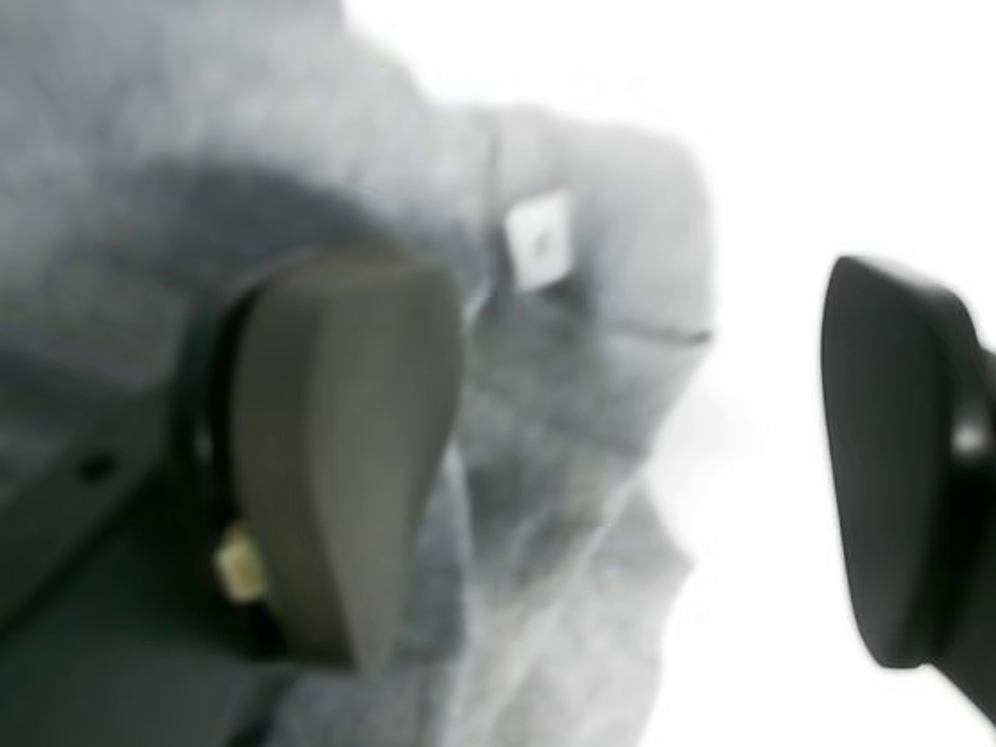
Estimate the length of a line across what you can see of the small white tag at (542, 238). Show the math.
Physical size ~ 1.6 cm
Opposite edges: (534, 196), (552, 284)
Apparent size = sqrt((552 - 534)**2 + (284 - 196)**2) = 90 px
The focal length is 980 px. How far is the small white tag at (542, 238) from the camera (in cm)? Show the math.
Depth = focal length * physical size / apparent size = 980 * 1.6 / 90 = 17.4 cm
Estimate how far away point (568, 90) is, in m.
0.190
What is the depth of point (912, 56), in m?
0.221
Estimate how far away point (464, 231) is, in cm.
17.5
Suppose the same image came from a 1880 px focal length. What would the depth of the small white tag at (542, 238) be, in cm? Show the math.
Depth = focal length * physical size / apparent size = 1880 * 1.6 / 90 = 33.4 cm
